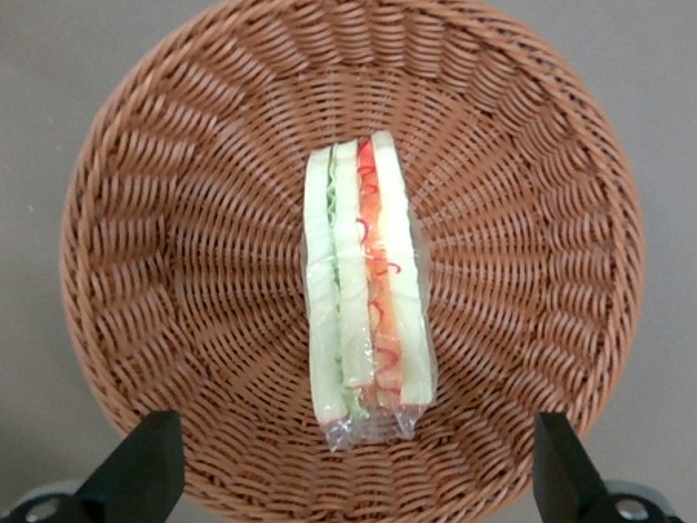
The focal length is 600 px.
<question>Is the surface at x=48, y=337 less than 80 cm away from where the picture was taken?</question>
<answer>Yep</answer>
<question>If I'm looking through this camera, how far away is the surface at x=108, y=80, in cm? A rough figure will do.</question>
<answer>35 cm</answer>
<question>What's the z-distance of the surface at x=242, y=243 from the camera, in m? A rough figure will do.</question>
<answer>0.35 m</answer>
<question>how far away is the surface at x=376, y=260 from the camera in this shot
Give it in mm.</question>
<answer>264 mm</answer>
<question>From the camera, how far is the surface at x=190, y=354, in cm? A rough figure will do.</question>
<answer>36 cm</answer>
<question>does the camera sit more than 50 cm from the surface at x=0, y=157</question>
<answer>Nope</answer>
